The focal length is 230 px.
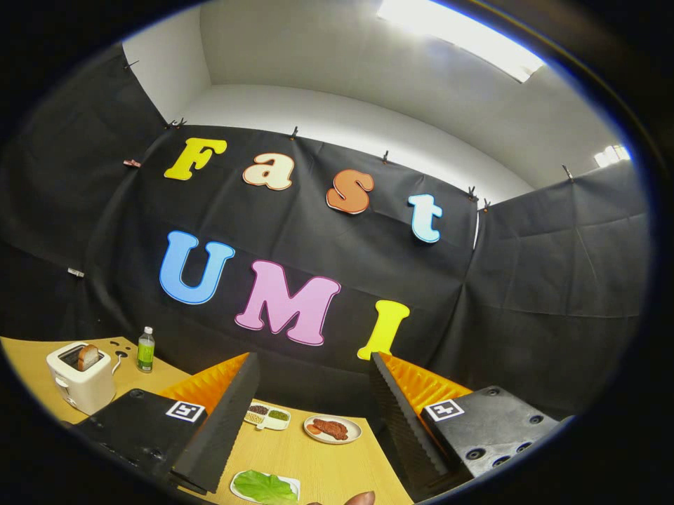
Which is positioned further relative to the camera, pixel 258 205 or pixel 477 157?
pixel 477 157

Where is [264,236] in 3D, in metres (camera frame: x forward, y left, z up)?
(0.873, 0.285, 0.073)

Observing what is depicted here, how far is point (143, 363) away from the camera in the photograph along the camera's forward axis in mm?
488

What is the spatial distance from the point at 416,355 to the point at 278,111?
6.314 ft

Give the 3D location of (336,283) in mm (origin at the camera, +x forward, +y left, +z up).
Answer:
(868, 0, -133)

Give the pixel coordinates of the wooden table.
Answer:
(320, 456)

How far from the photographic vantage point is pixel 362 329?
84.1cm

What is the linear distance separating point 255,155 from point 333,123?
747mm

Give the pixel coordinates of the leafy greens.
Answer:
(264, 486)

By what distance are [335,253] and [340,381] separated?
59.3 cm

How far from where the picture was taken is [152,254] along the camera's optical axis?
2.540 ft

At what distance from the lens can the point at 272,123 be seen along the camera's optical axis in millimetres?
1305

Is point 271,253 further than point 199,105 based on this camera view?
No

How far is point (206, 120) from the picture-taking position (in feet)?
4.067

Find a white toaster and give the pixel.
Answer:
(81, 376)

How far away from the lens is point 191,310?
0.750 m

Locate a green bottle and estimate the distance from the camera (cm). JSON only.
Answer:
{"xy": [144, 349], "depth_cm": 50.8}

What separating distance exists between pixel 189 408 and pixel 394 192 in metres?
1.094

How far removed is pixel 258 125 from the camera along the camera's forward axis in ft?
4.097

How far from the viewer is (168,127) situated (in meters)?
0.969

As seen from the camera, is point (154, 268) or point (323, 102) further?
point (323, 102)
